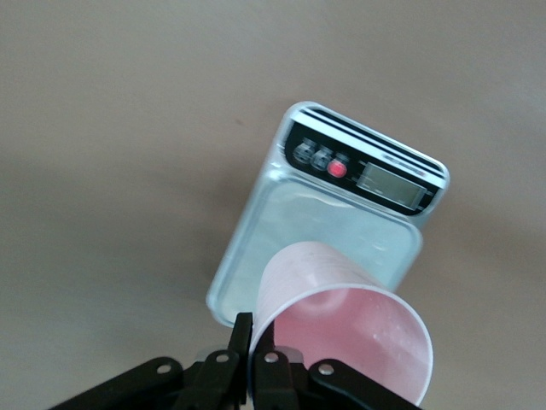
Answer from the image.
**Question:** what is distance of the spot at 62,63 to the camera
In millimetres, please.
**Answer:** Roughly 235 mm

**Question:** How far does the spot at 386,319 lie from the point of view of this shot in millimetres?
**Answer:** Roughly 179 mm

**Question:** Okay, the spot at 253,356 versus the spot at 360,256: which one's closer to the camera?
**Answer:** The spot at 253,356

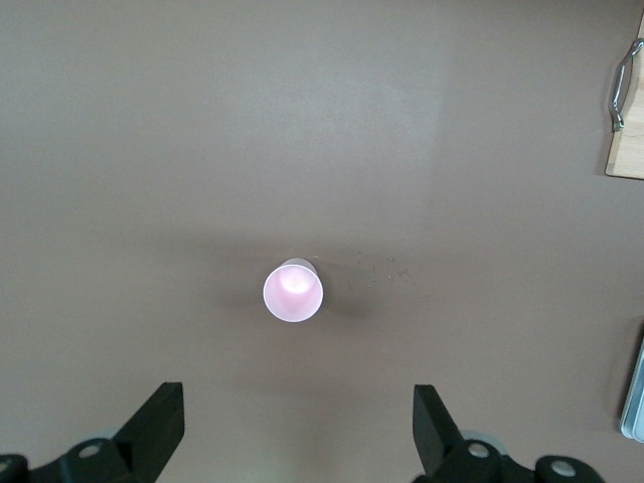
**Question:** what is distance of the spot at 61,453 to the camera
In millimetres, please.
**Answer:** Roughly 630 mm

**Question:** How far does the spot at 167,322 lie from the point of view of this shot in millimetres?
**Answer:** Roughly 589 mm

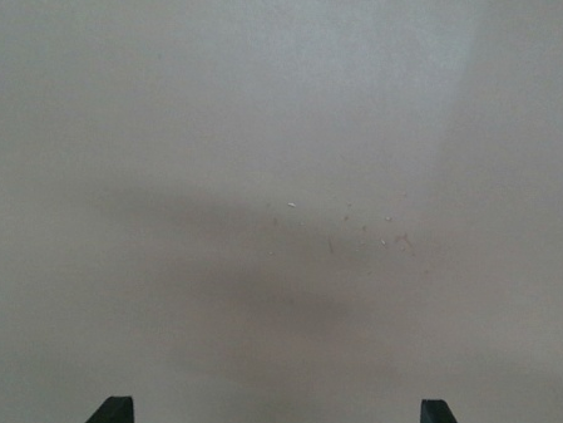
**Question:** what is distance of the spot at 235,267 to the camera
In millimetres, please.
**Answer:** Roughly 566 mm

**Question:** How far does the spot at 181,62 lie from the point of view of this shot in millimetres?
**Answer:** Roughly 524 mm

